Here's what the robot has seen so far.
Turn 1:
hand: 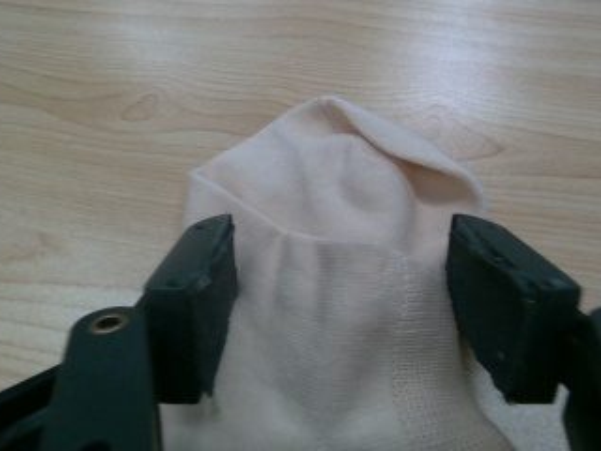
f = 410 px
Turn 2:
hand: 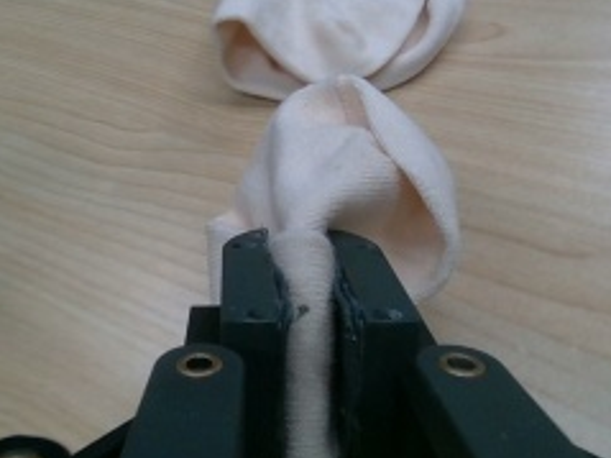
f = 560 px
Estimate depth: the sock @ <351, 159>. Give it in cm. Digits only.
10.4
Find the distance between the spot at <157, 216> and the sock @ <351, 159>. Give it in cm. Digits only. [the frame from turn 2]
10.4
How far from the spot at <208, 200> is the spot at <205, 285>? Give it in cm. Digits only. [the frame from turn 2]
3.4
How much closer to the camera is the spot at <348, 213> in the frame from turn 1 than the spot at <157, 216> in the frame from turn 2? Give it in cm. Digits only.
9.0
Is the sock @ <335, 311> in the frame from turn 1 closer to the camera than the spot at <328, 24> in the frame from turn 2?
yes
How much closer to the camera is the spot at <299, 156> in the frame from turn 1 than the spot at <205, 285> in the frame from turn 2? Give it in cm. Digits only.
5.4
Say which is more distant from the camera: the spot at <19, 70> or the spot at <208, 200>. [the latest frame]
spot at <19, 70>
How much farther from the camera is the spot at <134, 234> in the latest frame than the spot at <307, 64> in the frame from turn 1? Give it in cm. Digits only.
2.8
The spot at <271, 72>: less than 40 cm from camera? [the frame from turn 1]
yes
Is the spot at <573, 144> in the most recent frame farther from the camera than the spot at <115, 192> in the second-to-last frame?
yes
